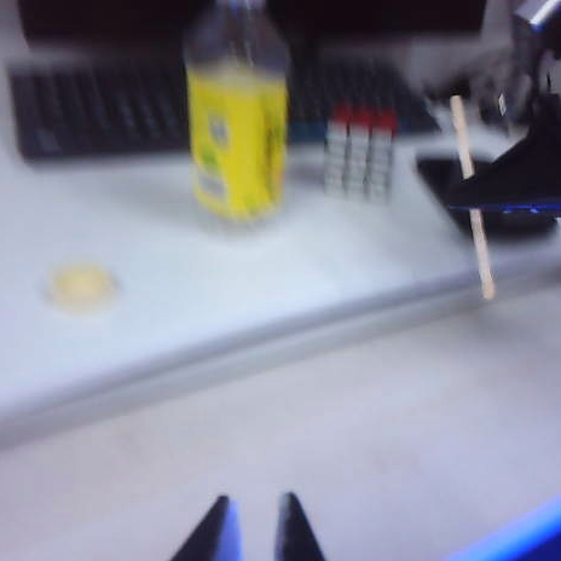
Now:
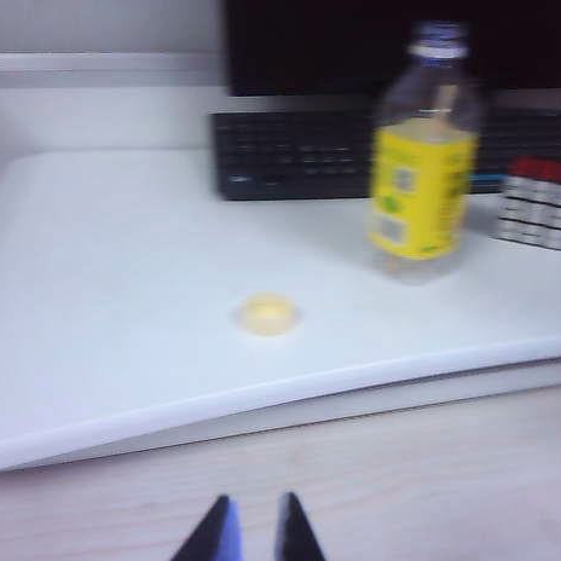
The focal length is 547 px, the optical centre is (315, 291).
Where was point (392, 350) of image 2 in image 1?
[220, 314]
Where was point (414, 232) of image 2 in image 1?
[234, 187]
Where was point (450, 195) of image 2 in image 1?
[267, 145]
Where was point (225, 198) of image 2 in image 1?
[30, 163]
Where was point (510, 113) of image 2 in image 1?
[335, 65]
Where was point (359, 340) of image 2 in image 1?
[186, 308]
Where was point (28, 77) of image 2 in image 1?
out of view
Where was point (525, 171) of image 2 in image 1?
[344, 123]
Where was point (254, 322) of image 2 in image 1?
[64, 301]
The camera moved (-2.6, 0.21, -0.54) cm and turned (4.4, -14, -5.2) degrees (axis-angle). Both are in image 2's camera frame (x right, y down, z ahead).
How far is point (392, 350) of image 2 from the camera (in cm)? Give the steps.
In image 1: (220, 314)
Lens distortion: small
Corrected for the turn = (220, 314) rotated by (-4.4, 14, 5.2) degrees = (351, 353)
Disparity in x = 351 − 392 = -41 px
Pixels from centre = 351 − 315 = 36 px
Depth = (focal length × move right − pixels from centre × move ahead) ÷ disparity = (547 × (-2.6) − 36 × (-0.54)) ÷ (-41) = (-1422.2 − (-19.44)) ÷ (-41) = -1402.76 ÷ (-41) = 34.2 cm
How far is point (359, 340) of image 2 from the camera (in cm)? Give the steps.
In image 1: (186, 308)
Lens distortion: small
Corrected for the turn = (186, 308) rotated by (-4.4, 14, 5.2) degrees = (319, 344)
Disparity in x = 319 − 359 = -40 px
Pixels from centre = 319 − 315 = 4 px
Depth = (focal length × move right − pixels from centre × move ahead) ÷ disparity = (547 × (-2.6) − 4 × (-0.54)) ÷ (-40) = (-1422.2 − (-2.16)) ÷ (-40) = -1420.04 ÷ (-40) = 35.5 cm
